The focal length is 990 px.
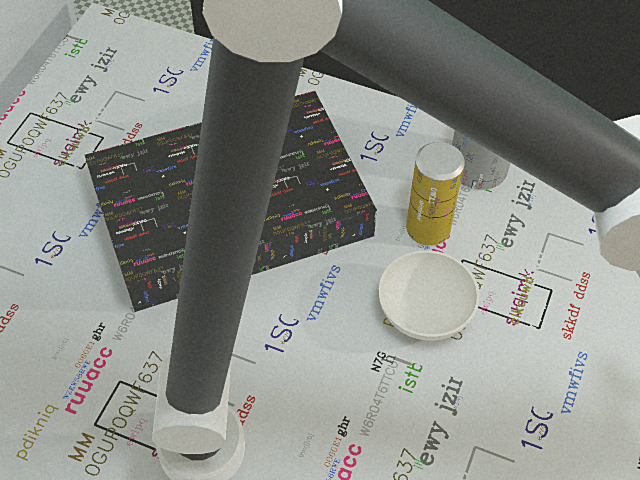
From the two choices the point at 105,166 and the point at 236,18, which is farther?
the point at 105,166

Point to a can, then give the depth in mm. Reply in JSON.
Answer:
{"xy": [434, 193], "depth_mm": 1081}

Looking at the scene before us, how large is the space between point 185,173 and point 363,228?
0.217 m

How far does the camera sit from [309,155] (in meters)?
1.174

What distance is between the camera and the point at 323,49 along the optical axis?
0.519 m

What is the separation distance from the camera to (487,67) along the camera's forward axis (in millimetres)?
534

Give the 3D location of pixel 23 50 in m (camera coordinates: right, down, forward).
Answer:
(-0.404, -0.258, 1.354)

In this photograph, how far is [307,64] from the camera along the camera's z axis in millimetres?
1748

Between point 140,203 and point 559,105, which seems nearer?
point 559,105

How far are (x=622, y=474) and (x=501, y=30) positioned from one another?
0.753 meters

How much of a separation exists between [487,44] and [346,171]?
0.624 meters

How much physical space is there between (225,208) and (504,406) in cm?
53.1

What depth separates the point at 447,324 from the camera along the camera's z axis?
3.622 ft

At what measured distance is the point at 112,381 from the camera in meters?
1.065

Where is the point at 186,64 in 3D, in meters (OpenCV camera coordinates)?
(-0.179, -0.235, 1.332)

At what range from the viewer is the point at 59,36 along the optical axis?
143.0 cm

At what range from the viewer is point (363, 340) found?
3.599 ft

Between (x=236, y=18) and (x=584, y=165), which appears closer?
(x=236, y=18)
